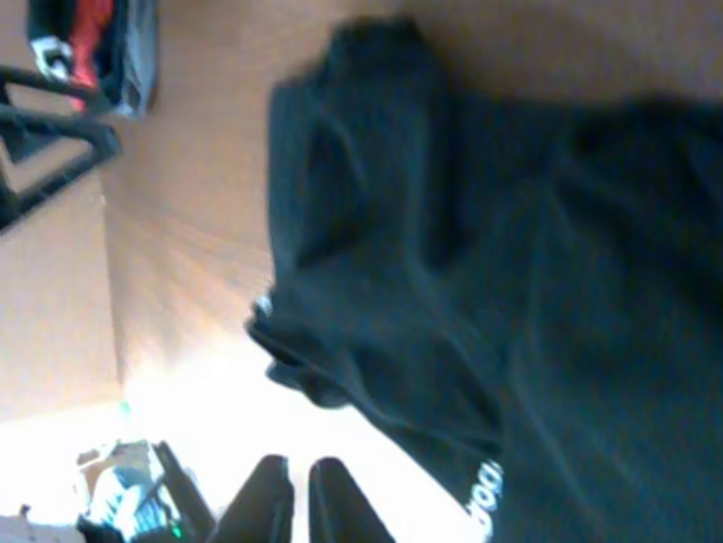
range the spot at (607, 137) to the spot at (710, 223) (centimeters): 4
lens-to-spot at (710, 316) distance (centimeters): 13
camera-to-spot at (546, 270) distance (centimeters): 16
the spot at (433, 403) z distance from camera (centimeters): 22
the spot at (607, 137) distance from lens (centimeters): 16
nearest to cam (the spot at (49, 253)|the spot at (683, 220)): spot at (683, 220)
the spot at (710, 223) z distance from camera (centimeters): 14
